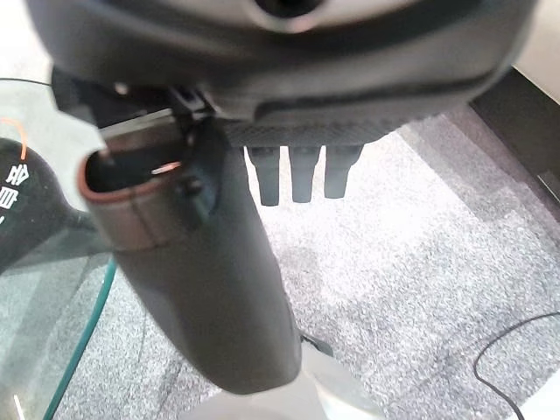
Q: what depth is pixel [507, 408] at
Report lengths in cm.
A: 47.6 centimetres from the camera.
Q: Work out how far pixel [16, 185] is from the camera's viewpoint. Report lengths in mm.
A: 304 millimetres from the camera.
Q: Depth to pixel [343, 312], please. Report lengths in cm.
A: Somewhere near 54.9 centimetres.
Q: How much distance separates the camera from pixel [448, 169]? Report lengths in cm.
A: Its depth is about 63.2 centimetres.
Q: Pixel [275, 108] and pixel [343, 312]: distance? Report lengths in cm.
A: Around 55.9 centimetres, point to point.
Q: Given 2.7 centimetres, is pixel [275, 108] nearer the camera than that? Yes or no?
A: no
